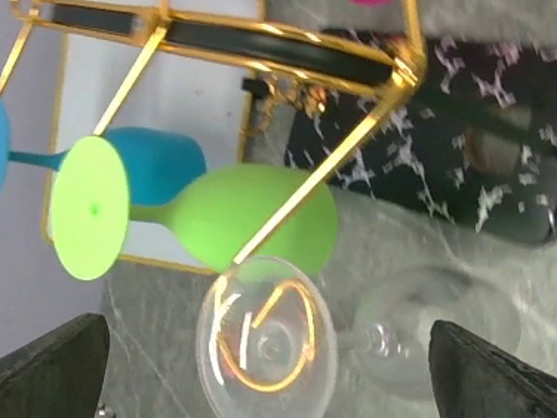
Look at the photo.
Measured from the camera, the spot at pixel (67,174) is 31.8 cm away.
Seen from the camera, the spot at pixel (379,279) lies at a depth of 51.9 cm.
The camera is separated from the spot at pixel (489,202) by 44.0 cm.
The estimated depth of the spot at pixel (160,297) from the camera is 72.2 cm.
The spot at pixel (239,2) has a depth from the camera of 60.9 cm.
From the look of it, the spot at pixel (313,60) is 23.7 cm from the camera.
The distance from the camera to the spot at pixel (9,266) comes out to 70.6 cm.
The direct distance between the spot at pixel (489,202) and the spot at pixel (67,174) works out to 30.1 cm.
